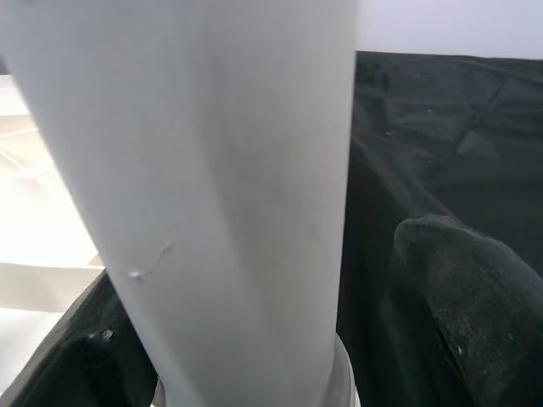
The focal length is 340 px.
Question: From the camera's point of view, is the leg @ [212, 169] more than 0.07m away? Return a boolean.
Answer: False

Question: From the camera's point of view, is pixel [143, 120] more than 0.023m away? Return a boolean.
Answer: True

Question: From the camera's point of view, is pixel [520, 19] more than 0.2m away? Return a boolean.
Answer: True

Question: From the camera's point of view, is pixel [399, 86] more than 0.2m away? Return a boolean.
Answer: True

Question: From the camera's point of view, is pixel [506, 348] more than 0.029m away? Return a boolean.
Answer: True

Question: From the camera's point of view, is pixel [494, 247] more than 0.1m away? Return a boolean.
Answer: False

